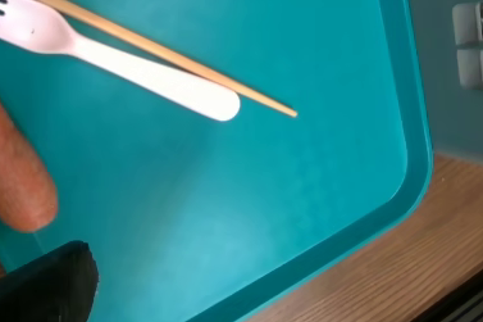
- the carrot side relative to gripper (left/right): left
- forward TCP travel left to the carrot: 3.9 in
